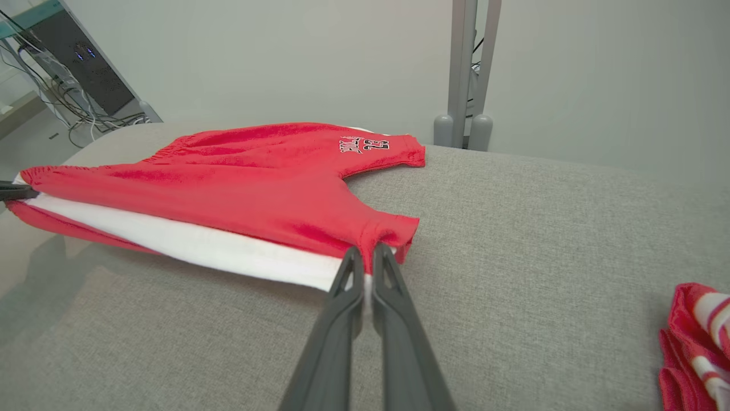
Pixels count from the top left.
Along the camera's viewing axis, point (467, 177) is 30 centimetres out.
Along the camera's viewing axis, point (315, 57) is 58 centimetres out.
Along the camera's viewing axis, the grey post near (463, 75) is 50 centimetres out.
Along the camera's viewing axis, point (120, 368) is 20 centimetres out.
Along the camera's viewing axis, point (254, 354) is 20 centimetres out.
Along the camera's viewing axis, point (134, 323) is 23 centimetres out.
